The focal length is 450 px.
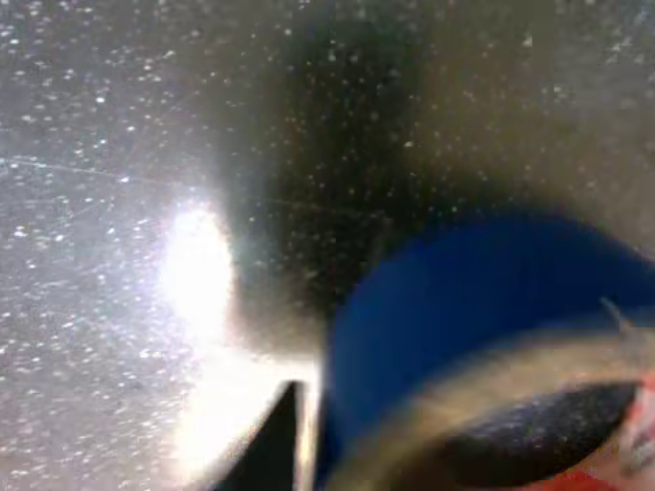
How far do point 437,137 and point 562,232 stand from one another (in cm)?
3.4

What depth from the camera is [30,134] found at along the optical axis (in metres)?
0.100

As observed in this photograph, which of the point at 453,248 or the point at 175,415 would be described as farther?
the point at 175,415

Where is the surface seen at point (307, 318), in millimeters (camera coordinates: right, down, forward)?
(-5, 18, 112)

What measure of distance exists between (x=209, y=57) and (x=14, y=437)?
0.400ft

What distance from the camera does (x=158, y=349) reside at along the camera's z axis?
0.117m

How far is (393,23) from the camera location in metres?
0.088

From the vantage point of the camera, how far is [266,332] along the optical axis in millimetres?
114

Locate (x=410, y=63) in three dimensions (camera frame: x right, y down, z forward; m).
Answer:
(0.017, -0.037, 0.090)

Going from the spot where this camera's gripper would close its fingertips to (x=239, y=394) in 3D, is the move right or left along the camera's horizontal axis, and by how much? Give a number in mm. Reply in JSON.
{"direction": "left", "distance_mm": 25}

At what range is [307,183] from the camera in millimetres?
100

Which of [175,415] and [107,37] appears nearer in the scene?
[107,37]

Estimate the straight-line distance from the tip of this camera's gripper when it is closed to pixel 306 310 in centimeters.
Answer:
2.1

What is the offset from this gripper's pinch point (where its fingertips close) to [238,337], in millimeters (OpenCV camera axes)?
(-24, -8, 15)

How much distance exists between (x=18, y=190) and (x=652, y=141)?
0.141 m

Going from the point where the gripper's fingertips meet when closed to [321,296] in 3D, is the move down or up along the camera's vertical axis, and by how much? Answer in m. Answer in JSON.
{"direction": "up", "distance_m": 0.019}

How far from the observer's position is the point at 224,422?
0.407 ft

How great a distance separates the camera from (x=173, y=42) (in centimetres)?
9.2

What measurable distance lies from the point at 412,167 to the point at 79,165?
0.075 meters

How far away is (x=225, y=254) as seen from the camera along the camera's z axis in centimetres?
10.7

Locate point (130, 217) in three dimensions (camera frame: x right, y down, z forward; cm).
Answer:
(-4.6, -0.7, 10.5)

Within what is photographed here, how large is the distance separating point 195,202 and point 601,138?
0.292ft

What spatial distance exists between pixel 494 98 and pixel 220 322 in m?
0.082

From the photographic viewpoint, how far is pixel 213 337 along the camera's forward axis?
4.53 inches

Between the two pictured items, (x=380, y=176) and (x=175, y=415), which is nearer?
(x=380, y=176)
